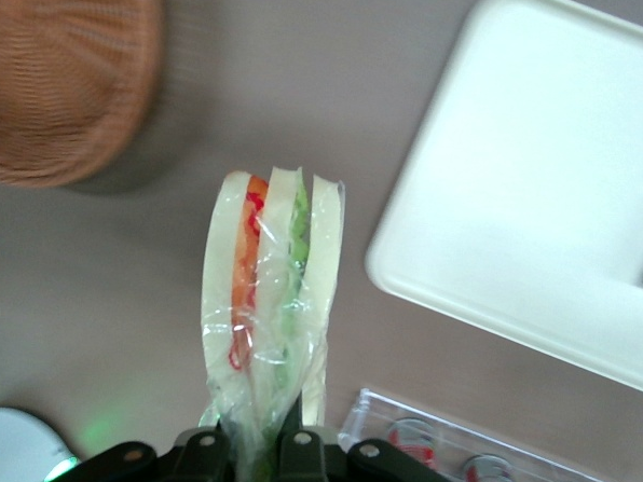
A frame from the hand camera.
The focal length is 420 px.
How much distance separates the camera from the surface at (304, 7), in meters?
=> That's 0.341 m.
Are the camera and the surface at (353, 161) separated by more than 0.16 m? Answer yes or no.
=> Yes.
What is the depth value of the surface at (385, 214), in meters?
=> 0.385 m.
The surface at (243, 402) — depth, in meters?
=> It's 0.125 m away.
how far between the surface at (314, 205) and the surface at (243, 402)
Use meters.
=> Roughly 0.073 m.
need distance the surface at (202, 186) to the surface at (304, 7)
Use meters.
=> ~0.181 m
